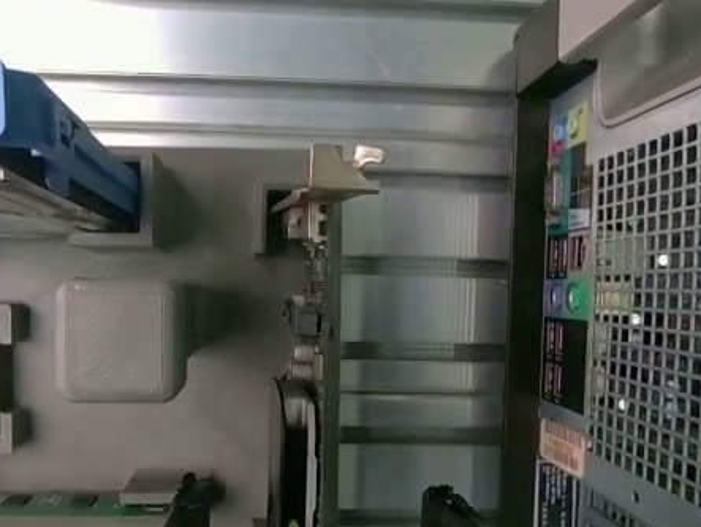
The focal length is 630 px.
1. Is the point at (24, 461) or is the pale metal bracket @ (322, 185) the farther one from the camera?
point at (24, 461)
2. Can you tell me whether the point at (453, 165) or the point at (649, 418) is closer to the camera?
point at (649, 418)
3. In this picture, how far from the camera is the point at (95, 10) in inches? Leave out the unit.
11.1
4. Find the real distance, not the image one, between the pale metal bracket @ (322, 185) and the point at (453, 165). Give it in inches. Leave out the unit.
5.8
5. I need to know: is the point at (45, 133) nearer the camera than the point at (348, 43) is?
Yep
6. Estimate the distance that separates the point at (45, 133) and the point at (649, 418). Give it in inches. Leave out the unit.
7.7
